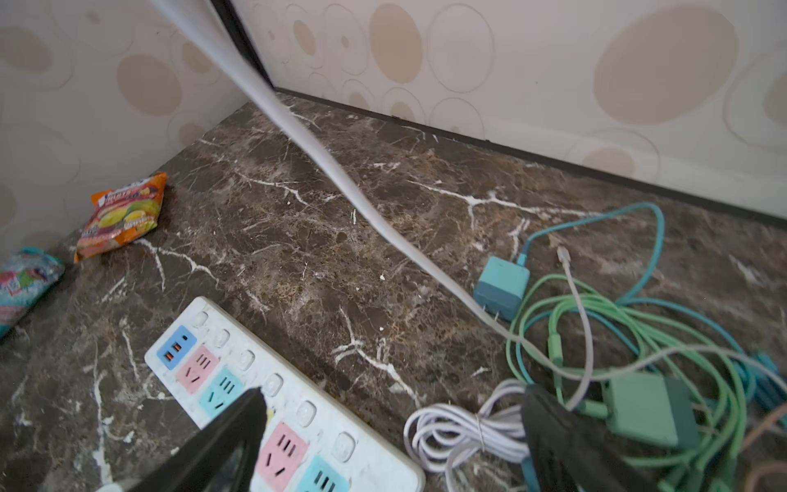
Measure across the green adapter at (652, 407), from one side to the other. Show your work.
Actual size ~ 4.6 cm
Opposite edges: (646, 444), (659, 375)
Size in the image = sqrt((659 - 646)**2 + (444 - 375)**2) = 70 px
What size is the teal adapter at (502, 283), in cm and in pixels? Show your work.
Actual size ~ 5.1 cm
Opposite edges: (490, 313), (511, 262)
Size in the image = sqrt((511 - 490)**2 + (313 - 262)**2) = 55 px
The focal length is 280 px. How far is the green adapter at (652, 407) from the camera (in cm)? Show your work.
Depth = focal length * actual size / size in the image = 280 * 4.6 / 70 = 18.4 cm
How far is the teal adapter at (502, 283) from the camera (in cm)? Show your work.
Depth = focal length * actual size / size in the image = 280 * 5.1 / 55 = 26.0 cm
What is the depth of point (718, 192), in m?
0.309
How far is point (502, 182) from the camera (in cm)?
36.5
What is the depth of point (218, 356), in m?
0.275
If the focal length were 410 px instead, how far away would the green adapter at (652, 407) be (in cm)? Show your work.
Depth = focal length * actual size / size in the image = 410 * 4.6 / 70 = 26.9 cm
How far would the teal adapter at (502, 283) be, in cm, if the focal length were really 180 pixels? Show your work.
Depth = focal length * actual size / size in the image = 180 * 5.1 / 55 = 16.7 cm
